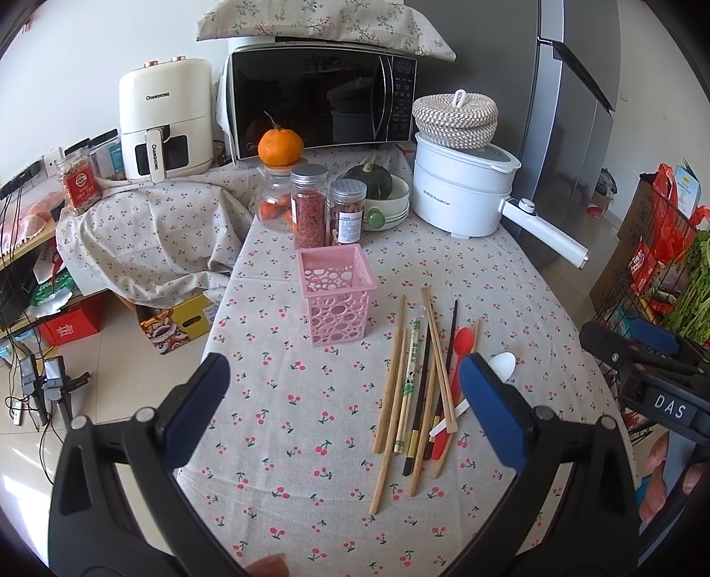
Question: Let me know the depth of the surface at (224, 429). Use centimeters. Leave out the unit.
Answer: 24.0

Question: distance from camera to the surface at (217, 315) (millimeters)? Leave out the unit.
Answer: 360

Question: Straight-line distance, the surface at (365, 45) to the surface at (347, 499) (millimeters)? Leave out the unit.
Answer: 768

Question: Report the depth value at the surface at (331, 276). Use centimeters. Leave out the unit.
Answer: 34.7

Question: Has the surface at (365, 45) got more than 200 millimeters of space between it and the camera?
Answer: yes

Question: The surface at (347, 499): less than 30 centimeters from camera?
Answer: yes

